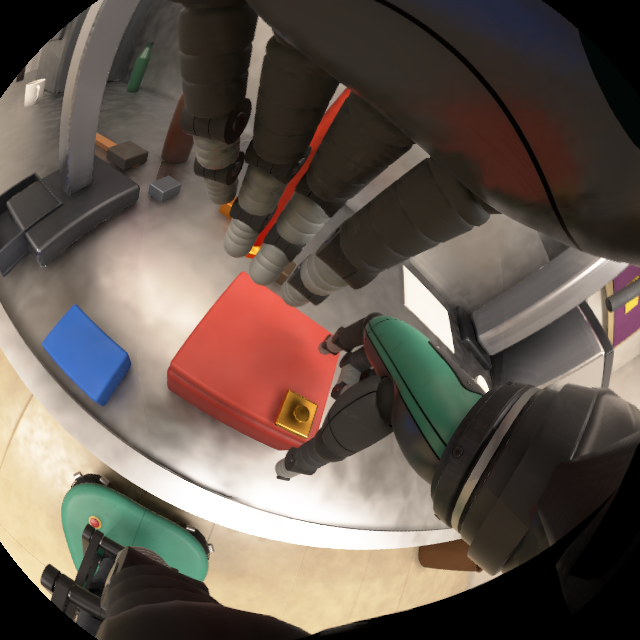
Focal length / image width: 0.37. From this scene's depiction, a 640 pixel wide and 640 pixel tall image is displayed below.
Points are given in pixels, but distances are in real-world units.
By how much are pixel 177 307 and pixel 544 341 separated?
4.017ft

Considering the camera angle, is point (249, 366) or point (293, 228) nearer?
point (293, 228)

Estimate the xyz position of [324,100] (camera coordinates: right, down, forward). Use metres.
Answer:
(0.001, -0.045, 0.033)

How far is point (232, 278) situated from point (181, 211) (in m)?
0.164

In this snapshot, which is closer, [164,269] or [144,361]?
[144,361]

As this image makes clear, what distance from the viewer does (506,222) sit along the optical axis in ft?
1.919

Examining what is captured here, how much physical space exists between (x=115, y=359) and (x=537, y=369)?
1205 millimetres

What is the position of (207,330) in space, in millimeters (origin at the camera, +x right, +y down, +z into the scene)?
(-100, 9, 192)

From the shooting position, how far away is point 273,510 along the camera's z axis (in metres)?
0.201

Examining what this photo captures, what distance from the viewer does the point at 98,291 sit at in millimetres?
193

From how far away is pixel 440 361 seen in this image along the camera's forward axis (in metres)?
0.089

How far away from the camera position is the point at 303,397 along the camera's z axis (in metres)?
0.206

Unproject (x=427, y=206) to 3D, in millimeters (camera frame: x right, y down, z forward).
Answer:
(19, -20, 36)

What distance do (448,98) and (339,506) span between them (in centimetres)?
35.6

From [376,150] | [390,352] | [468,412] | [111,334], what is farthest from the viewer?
[111,334]

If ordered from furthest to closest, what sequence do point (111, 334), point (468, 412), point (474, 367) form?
1. point (474, 367)
2. point (111, 334)
3. point (468, 412)

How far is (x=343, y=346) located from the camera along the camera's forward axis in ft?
0.580

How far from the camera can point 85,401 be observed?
0.461ft

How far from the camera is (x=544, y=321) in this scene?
59.5 cm

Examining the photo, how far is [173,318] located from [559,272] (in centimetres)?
109.8

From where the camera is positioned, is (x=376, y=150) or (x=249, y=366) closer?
(x=376, y=150)

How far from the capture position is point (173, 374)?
16.7 centimetres

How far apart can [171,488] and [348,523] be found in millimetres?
233
